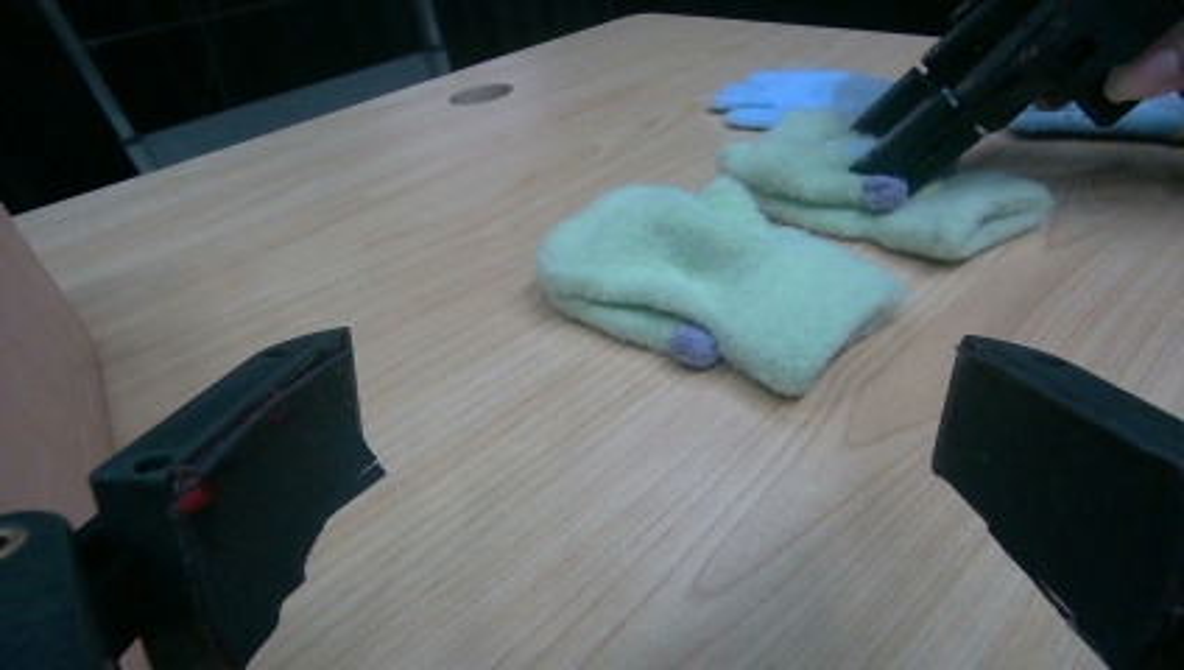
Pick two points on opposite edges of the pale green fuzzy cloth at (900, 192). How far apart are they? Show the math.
Physical size ≈ 12.3 cm
Endpoints: (728, 145), (1029, 228)
Size in the image = √((1029 − 728)² + (228 − 145)²) = 312 px
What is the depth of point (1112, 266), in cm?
20.0
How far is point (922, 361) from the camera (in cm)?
17.7
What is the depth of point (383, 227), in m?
0.298
